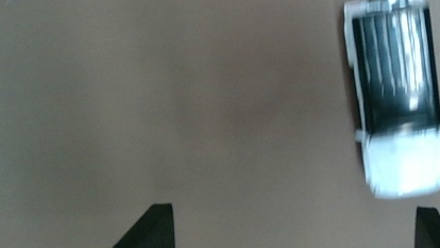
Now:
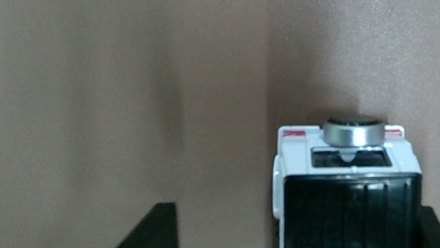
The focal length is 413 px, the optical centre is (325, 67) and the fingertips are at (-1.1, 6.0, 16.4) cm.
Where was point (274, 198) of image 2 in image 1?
[348, 48]
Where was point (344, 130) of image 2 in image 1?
out of view
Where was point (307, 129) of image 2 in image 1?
[361, 1]
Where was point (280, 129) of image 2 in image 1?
[344, 5]
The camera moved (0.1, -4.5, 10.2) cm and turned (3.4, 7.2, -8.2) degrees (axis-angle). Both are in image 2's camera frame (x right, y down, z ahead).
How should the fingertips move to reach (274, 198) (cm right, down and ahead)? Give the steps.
Same point in image 1: (348, 48)
Lens distortion: small
With the camera's turn undone = (348, 48) rotated by (-3.4, -7.2, 8.2) degrees = (297, 72)
Disparity in y = 72 - 198 = -126 px
Pixels from centre = 72 - 67 = 5 px
Depth = (focal length × move down - pixels from centre × move ahead) / disparity = (413 × (-4.5) - 5 × 10.2) / (-126) = (-1858.5 - 51) / (-126) = -1909.5 / (-126) = 15.2 cm
Right of the camera = (x - centre x) × depth / focal length = (274 - 325) × 15.2 / 413 = -1.9 cm
Down from the camera = (y - centre y) × depth / focal length = (198 - 67) × 15.2 / 413 = 4.8 cm
From the fingertips = (right, down, depth) - fingertips = (-1.9, 4.8, 15.2) - (-1.1, 6.0, 16.4) = (-0.8, -1.2, -1.2) cm
Between the fingers? maybe
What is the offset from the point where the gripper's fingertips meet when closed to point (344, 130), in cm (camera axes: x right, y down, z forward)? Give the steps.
Same point in image 1: out of view, so can't triangulate
Depth ≈ 14.5 cm
Right of the camera = (x - centre x) × depth / focal length = (344 - 325) × 14.5 / 413 = 0.7 cm
Down from the camera = (y - centre y) × depth / focal length = (130 - 67) × 14.5 / 413 = 2.2 cm
From the fingertips = (right, down, depth) - fingertips = (0.7, 2.2, 14.5) - (-1.1, 6.0, 16.4) = (1.8, -3.8, -1.9) cm
Between the fingers? no
